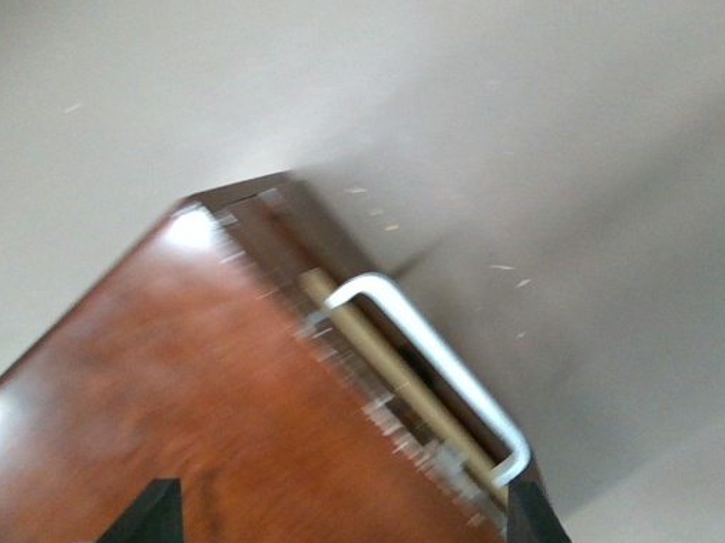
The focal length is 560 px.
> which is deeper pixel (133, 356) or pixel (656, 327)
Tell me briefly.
Pixel (656, 327), by depth.
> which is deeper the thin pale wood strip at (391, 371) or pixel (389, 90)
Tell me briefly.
Pixel (389, 90), by depth.
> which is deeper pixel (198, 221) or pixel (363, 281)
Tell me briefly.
Pixel (363, 281), by depth.
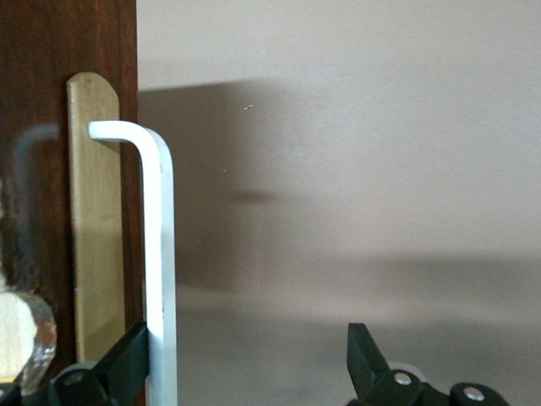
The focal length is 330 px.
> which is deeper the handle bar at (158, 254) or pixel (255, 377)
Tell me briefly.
Pixel (255, 377), by depth.
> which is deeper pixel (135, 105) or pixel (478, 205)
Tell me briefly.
Pixel (478, 205), by depth.
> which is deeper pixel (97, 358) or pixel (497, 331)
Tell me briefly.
Pixel (497, 331), by depth.
